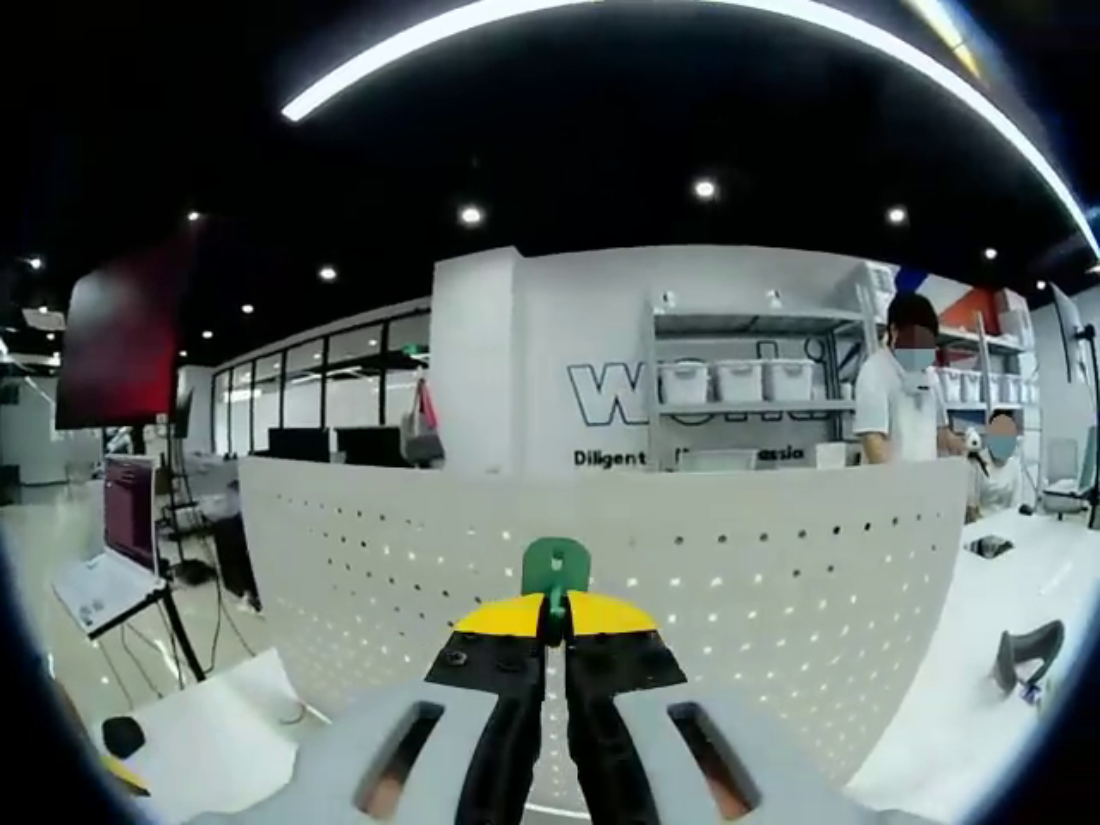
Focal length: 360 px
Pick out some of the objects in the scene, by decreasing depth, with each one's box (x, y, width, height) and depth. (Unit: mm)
large black monitor: [337, 426, 74, 42]; 3232 mm
large black monitor: [266, 428, 64, 34]; 2270 mm
metal shelf: [653, 309, 210, 31]; 2100 mm
white storage bin: [677, 449, 81, 24]; 2018 mm
white storage bin: [658, 359, 52, 45]; 1978 mm
white storage bin: [715, 359, 48, 43]; 1883 mm
white storage bin: [763, 359, 52, 43]; 1799 mm
white perforated board: [241, 459, 727, 352]; 165 mm

